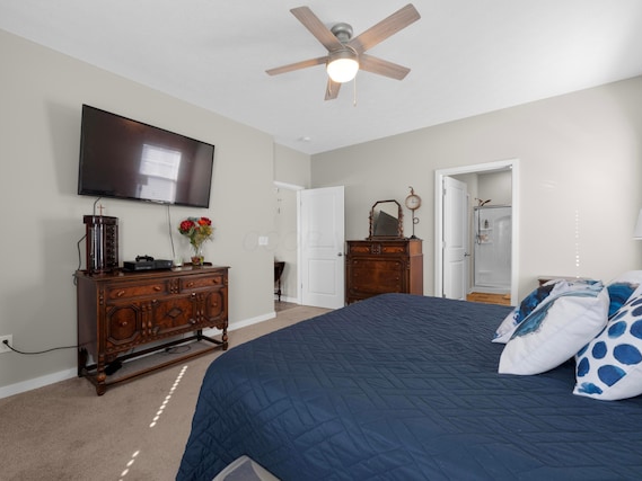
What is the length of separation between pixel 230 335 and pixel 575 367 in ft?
10.9

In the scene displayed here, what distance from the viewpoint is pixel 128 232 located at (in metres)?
2.86

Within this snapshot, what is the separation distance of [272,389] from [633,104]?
4.24 metres

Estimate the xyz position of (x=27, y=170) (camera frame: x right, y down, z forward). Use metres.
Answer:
(-2.30, -0.55, 2.29)

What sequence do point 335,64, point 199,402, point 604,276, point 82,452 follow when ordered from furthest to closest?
point 604,276
point 335,64
point 82,452
point 199,402

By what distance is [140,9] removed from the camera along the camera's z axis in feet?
6.62

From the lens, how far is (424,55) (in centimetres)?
258

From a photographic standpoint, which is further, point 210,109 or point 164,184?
point 210,109

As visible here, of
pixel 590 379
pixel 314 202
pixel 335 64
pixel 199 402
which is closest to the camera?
pixel 590 379

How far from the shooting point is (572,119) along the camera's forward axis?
3.33 meters

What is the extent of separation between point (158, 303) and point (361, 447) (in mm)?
2312

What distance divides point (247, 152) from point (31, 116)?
2171 millimetres

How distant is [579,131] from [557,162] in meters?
0.36

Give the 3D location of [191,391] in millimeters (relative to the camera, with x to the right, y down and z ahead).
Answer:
(-1011, 1173, 2309)

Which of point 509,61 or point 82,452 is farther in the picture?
point 509,61

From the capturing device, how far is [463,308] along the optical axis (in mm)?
2047

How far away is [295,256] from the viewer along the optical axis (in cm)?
554

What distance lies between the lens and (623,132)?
3.10 metres

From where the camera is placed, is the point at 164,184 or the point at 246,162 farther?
the point at 246,162

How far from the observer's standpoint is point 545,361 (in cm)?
107

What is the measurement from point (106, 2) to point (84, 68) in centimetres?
90

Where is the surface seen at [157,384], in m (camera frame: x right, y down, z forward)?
(-1.33, 1.17, 2.39)

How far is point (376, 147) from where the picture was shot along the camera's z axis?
4766mm
